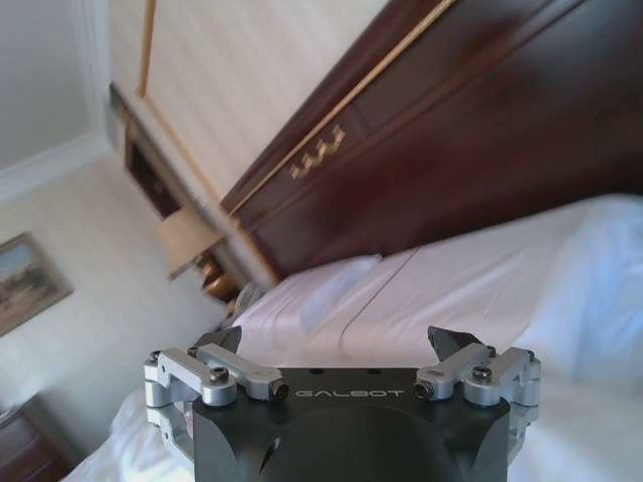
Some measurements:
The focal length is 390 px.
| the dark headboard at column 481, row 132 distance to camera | 831 mm. |
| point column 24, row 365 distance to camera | 2991 mm. |
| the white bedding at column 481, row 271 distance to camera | 696 mm. |
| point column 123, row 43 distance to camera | 2032 mm. |
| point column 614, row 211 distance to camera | 598 mm. |
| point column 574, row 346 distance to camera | 485 mm. |
